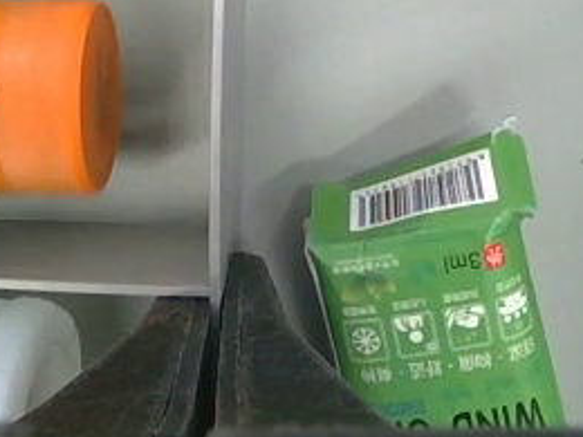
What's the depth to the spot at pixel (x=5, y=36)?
4.4 inches
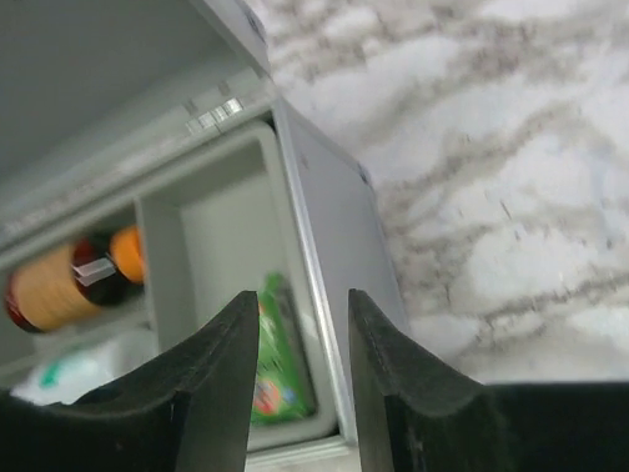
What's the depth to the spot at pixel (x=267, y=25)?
15.5 inches
